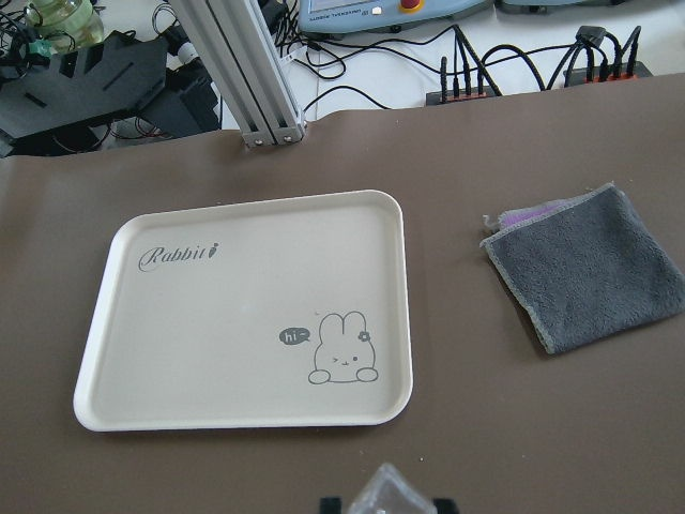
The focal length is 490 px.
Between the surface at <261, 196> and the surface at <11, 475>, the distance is 13.6 inches.
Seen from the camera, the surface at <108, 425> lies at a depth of 17.2 inches.
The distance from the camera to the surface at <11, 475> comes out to 17.4 inches.
